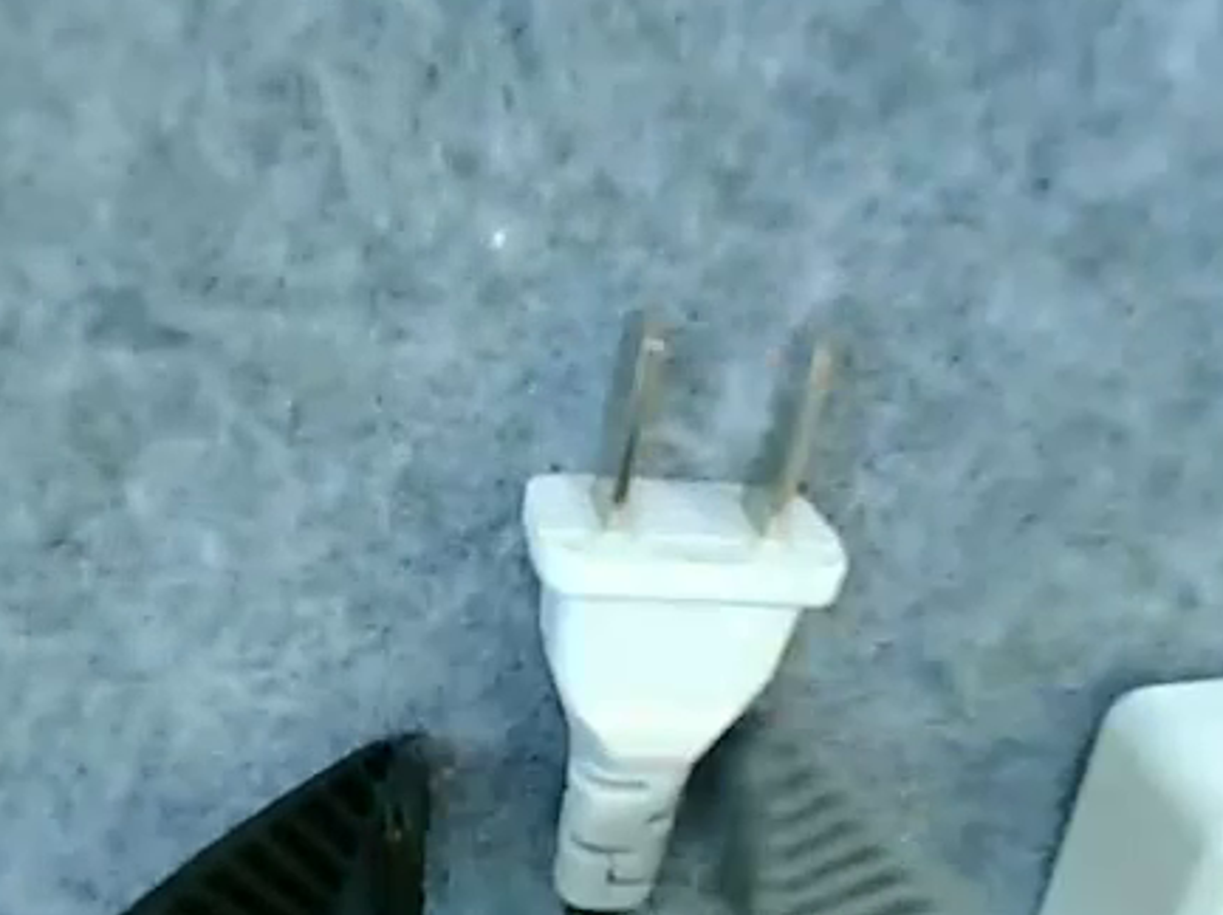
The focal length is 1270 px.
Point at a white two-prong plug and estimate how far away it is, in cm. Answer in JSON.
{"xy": [679, 580], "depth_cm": 9.9}
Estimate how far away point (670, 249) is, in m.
0.096
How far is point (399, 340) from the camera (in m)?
0.098
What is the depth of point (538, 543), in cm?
10.0
